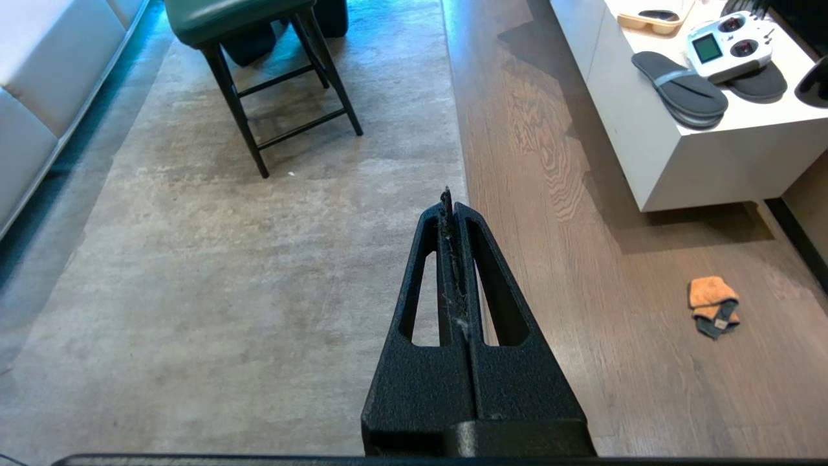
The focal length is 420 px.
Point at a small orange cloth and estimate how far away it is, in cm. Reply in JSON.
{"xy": [711, 292], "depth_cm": 111.3}
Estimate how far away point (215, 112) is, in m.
1.855
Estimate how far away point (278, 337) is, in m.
1.235
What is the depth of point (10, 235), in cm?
159.9
